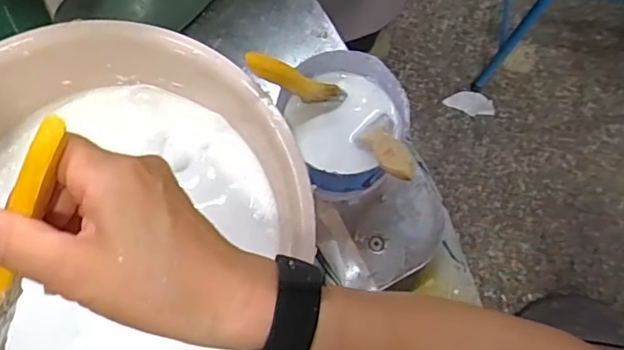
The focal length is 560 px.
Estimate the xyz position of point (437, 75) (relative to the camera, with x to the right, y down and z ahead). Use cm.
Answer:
(30.1, -23.9, 134.2)

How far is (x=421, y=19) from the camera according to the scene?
4.557ft

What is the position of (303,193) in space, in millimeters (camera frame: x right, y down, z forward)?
(-6, 13, 395)

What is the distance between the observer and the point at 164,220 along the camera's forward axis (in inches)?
9.79

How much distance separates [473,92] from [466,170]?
19.5cm

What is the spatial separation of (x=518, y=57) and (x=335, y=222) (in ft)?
3.375

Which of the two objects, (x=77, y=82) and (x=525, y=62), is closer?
(x=77, y=82)

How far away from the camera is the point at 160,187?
0.839ft

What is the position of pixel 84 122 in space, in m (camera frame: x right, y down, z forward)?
(-0.190, -0.044, 0.472)

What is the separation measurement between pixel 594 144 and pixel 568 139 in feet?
0.194

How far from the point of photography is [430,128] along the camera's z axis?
1.304 m

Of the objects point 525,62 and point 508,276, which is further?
point 525,62

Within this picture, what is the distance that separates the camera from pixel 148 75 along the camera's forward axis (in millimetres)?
462

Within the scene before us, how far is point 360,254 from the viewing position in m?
0.505

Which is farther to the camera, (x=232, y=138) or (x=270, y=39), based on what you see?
(x=270, y=39)

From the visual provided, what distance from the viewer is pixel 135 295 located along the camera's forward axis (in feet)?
0.784

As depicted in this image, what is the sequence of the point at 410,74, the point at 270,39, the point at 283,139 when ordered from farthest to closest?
the point at 410,74 → the point at 270,39 → the point at 283,139

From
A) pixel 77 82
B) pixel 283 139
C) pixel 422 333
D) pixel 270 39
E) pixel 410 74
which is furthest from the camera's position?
pixel 410 74

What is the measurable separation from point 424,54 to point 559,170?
41.6 cm

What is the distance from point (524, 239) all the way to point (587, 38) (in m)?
0.544

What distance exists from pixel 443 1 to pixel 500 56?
0.303 meters

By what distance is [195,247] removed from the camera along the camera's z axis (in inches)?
9.95

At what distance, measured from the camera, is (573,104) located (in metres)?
1.299
